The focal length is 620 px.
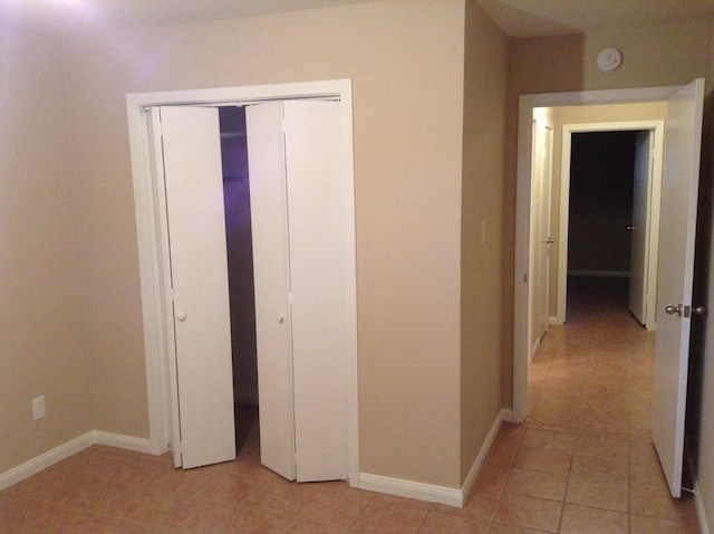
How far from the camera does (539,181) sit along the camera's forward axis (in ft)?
17.1

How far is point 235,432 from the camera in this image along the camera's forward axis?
376 centimetres

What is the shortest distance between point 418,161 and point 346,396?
1.19 m

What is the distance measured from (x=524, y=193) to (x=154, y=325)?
2.25 m

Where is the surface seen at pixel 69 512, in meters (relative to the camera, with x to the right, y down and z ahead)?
(-1.34, 1.14, 2.88)

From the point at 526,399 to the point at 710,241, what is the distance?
4.98 ft

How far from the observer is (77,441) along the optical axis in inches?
138

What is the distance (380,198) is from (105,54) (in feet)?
5.64

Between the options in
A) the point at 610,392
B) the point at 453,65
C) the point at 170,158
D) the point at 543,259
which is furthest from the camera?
the point at 543,259

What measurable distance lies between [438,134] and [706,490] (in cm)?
188

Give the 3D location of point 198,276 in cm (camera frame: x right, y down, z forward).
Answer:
(-83, 5, 320)

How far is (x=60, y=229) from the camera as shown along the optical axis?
336 cm

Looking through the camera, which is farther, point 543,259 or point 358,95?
point 543,259

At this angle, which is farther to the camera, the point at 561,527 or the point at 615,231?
the point at 615,231

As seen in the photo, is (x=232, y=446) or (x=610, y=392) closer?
(x=232, y=446)

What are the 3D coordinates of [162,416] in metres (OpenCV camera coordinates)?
(-1.09, 0.84, 3.45)

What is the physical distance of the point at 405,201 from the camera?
2.76 meters

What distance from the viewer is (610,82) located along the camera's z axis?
3.37 m

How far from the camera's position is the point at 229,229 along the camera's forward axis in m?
4.19

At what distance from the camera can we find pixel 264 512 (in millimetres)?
2842

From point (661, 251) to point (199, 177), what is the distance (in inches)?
97.7

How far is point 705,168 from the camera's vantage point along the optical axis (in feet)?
9.92

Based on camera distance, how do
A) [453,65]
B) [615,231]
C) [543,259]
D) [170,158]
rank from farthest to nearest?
[615,231] > [543,259] > [170,158] > [453,65]
